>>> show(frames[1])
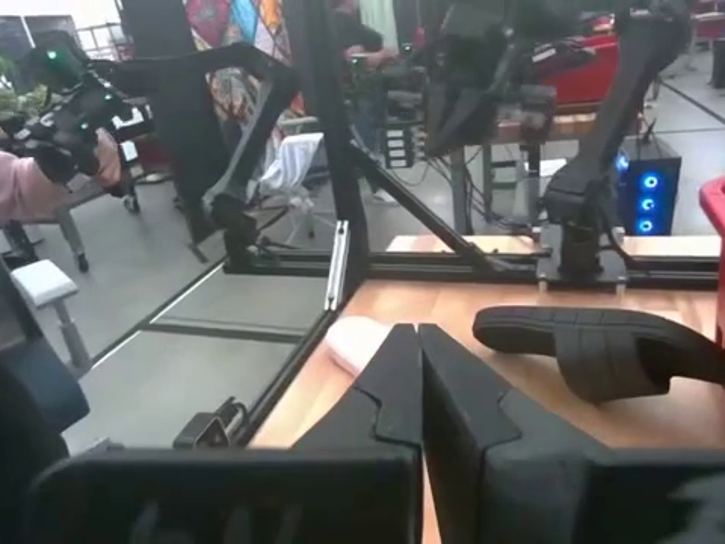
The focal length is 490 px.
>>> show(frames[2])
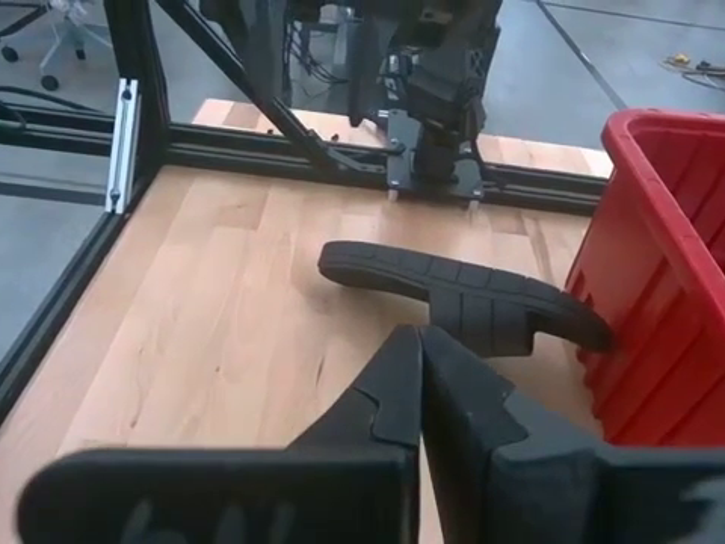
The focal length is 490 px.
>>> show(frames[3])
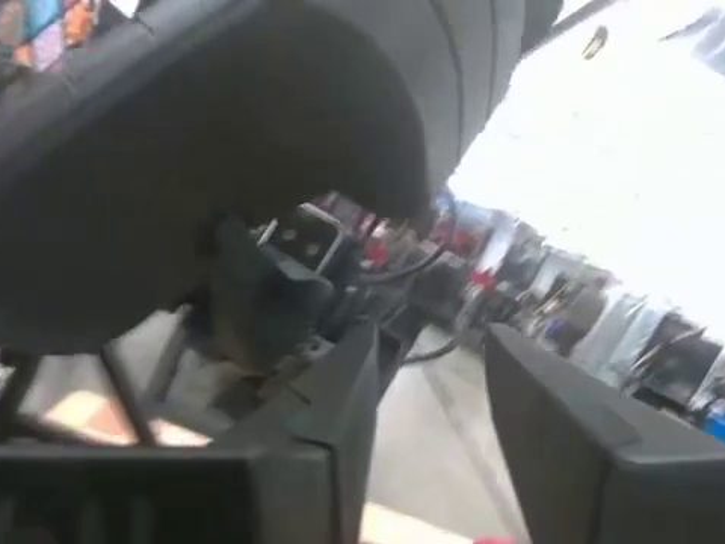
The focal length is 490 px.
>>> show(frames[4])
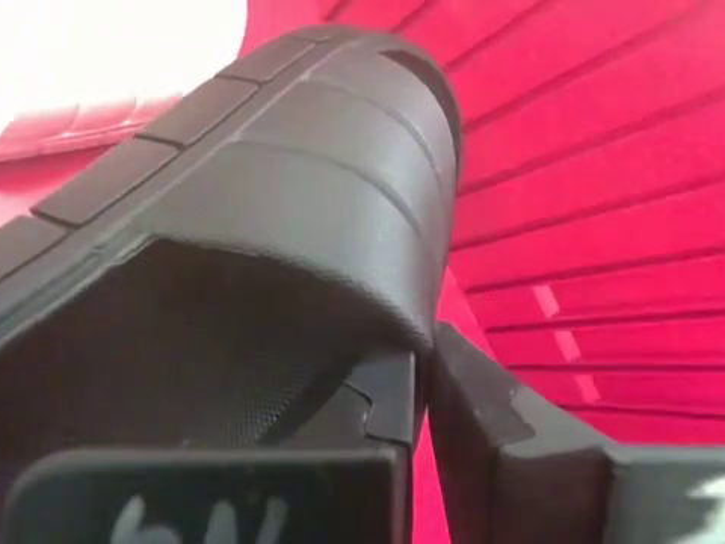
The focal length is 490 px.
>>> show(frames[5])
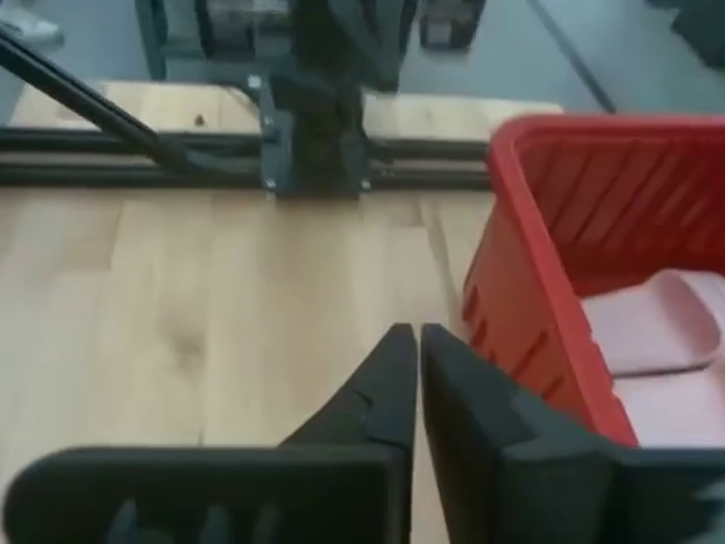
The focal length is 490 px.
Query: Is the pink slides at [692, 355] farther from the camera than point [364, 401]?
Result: Yes
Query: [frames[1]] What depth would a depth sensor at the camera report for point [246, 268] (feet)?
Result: 3.1
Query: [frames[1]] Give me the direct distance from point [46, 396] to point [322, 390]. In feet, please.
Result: 3.2
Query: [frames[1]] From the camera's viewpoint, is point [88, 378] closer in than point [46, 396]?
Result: No
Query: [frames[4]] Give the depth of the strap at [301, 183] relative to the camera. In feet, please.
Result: 0.3
